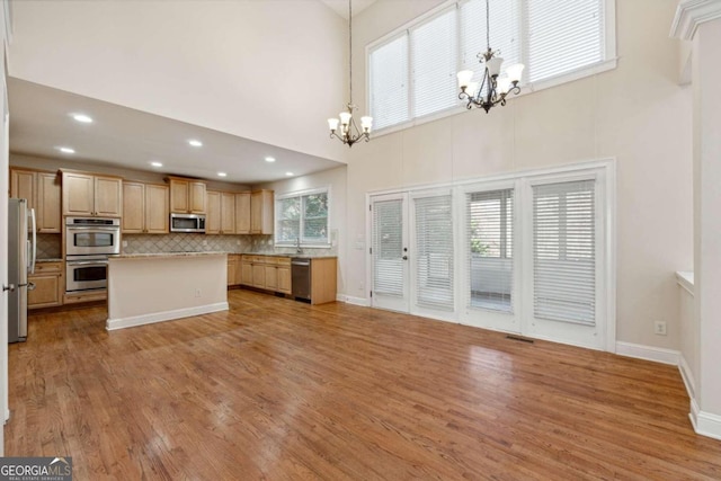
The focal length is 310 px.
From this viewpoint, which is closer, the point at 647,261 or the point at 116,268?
the point at 647,261

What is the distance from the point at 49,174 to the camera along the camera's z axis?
217 inches

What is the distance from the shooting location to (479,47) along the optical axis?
15.0 ft

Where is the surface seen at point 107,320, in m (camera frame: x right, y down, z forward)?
(-3.60, 1.14, 4.48)

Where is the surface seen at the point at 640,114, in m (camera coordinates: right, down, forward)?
(2.93, -1.32, 3.29)

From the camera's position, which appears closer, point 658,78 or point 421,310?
point 658,78

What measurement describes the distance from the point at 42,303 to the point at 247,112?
468 cm

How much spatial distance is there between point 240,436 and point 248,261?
6235mm

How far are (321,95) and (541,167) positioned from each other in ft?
12.9

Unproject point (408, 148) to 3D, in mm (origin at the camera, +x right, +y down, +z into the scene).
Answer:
(812, -1566, 5336)

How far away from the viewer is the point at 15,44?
2918 mm

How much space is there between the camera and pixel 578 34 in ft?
12.2

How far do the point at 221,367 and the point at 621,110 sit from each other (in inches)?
195

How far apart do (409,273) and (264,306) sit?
278 centimetres

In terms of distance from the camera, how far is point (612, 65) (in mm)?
3447

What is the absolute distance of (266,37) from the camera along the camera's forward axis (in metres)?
4.95

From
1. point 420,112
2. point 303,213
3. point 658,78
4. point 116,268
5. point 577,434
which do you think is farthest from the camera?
point 303,213

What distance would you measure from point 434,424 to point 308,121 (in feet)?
16.2

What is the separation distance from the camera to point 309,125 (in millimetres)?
5492

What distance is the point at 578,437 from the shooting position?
1986 millimetres

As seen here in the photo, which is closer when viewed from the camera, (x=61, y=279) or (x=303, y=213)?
(x=61, y=279)

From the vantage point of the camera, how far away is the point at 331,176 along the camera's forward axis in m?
6.66

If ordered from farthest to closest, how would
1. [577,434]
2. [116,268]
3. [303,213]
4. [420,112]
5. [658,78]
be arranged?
[303,213] > [420,112] > [116,268] > [658,78] > [577,434]
